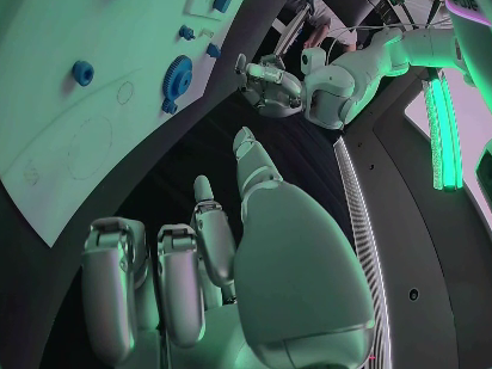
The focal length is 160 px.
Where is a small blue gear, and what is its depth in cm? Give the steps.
Pixel: (179, 74)
Opposite edges: (162, 109), (188, 57)
Size in the image = √((188 − 162)² + (109 − 57)²) = 58 px
Actual size ≈ 7.8 cm
Distance = focal length × actual size / size in the image = 160 × 7.8 / 58 = 21.5 cm
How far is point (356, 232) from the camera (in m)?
1.577
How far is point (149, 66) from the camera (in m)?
0.144
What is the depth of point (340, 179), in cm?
202.6
